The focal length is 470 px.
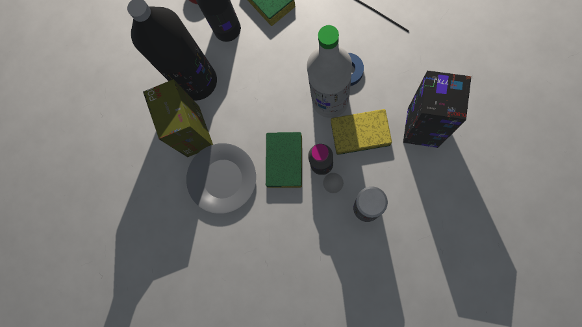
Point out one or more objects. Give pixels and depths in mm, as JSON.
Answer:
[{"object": "bottle", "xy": [329, 74], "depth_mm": 758}, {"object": "ball", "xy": [333, 183], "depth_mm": 899}, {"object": "sponge", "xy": [284, 159], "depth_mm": 932}, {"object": "plate", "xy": [221, 178], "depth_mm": 958}]

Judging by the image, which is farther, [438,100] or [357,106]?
[357,106]

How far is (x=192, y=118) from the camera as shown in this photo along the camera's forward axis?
86.6cm

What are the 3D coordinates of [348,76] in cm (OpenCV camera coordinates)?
(9.6, -14.5, 78.1)

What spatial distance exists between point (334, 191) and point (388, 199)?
0.110 m

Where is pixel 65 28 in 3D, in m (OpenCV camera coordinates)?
(-0.507, -0.305, 1.058)

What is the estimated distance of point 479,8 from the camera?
38.48 inches

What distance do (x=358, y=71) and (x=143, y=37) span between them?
1.402 ft

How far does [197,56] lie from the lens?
2.830 ft

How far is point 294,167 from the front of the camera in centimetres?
92.7

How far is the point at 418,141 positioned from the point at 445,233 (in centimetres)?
18.5

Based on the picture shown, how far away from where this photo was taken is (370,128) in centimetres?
92.6

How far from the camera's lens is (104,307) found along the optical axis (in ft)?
3.071

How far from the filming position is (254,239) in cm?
93.3

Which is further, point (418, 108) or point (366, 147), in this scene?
point (366, 147)

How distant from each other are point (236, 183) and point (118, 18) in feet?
1.538

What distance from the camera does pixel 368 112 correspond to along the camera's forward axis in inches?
36.70

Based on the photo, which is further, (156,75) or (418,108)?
(156,75)
